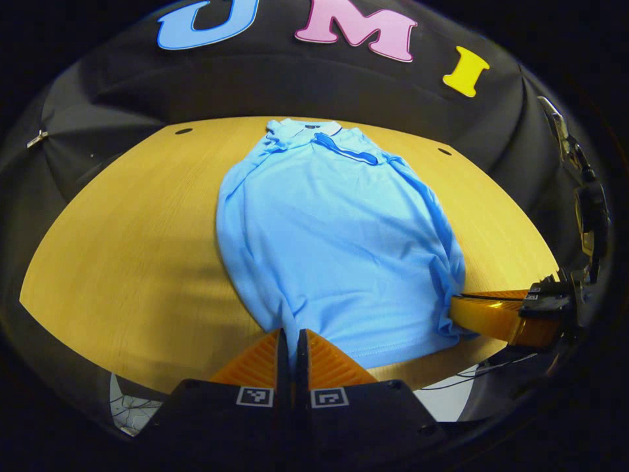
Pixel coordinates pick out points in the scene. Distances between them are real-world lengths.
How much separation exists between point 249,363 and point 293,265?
4.27 inches

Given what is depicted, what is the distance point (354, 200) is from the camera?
0.266 meters

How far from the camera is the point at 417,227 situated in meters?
0.245

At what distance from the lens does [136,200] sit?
21.9 centimetres

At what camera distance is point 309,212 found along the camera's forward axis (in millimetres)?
239

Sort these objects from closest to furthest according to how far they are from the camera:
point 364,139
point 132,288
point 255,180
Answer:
point 132,288
point 255,180
point 364,139

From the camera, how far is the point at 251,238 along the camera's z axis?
0.198 metres

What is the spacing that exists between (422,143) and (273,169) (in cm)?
56.3

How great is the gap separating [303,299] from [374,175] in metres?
0.262

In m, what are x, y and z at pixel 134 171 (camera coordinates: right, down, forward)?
(-0.347, -0.149, 0.279)

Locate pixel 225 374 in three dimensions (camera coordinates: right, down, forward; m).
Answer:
(-0.042, 0.078, 0.075)

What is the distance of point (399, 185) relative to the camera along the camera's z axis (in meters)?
0.313

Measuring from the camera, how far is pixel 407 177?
1.085 feet

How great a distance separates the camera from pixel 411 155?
0.451 metres

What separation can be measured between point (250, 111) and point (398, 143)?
1.494 feet

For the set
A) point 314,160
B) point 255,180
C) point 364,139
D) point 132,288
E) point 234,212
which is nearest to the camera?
point 132,288

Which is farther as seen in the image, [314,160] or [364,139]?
[364,139]

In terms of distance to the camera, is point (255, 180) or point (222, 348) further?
point (255, 180)

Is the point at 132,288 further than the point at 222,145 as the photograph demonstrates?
No

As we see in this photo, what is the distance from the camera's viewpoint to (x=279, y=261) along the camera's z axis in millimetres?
185

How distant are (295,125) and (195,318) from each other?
50.9cm

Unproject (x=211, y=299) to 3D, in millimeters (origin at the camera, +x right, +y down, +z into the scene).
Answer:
(-82, 59, 147)

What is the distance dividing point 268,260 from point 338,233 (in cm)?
8.2
